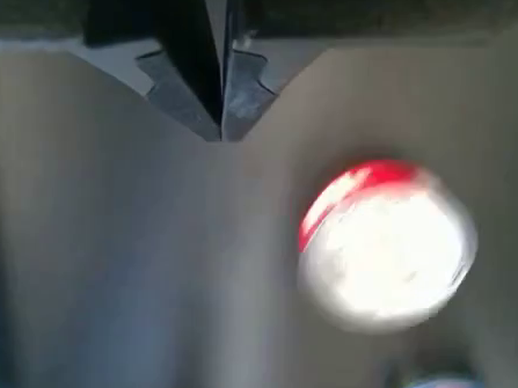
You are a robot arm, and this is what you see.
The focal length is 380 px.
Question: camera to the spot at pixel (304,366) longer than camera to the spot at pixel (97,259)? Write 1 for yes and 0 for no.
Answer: 1

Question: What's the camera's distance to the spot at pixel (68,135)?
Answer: 0.204 meters

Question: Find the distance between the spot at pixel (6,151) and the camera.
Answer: 0.210 meters

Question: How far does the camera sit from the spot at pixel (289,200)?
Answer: 0.217 meters

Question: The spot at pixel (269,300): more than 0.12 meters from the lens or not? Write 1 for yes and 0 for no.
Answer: 1

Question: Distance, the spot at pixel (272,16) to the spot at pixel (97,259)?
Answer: 0.242 meters

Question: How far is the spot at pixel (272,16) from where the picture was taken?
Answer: 0.033 meters

